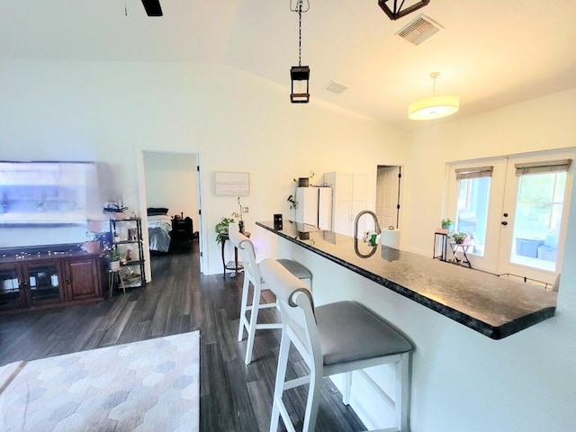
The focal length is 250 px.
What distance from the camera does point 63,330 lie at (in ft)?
7.98

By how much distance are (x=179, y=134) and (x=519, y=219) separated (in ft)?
18.0

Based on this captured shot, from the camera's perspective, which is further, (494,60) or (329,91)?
(329,91)

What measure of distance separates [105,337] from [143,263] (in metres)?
1.51

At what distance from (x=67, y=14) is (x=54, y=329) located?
10.6 ft

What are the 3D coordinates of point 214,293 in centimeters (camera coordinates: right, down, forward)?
(-100, 107, 336)

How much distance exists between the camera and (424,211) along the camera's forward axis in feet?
17.4

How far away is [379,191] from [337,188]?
1.95 m

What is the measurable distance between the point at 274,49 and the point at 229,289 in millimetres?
3362

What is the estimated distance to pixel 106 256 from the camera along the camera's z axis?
3.33 meters

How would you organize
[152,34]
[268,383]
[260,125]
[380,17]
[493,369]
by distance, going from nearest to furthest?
1. [493,369]
2. [268,383]
3. [380,17]
4. [152,34]
5. [260,125]

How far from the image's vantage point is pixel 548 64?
9.11 ft

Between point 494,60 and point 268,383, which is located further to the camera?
point 494,60

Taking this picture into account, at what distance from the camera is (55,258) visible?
9.59 ft

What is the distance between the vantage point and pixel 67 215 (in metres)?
3.29

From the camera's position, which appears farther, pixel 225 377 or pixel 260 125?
pixel 260 125

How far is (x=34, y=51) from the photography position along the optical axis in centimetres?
306

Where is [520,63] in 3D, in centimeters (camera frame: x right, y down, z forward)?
(267, -175, 281)

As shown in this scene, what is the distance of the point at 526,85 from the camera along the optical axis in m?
3.24

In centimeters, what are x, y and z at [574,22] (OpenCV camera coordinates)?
(255, -172, 218)

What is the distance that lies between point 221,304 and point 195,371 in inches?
45.7

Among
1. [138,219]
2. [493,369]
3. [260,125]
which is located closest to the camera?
[493,369]

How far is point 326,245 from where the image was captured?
1.51 m
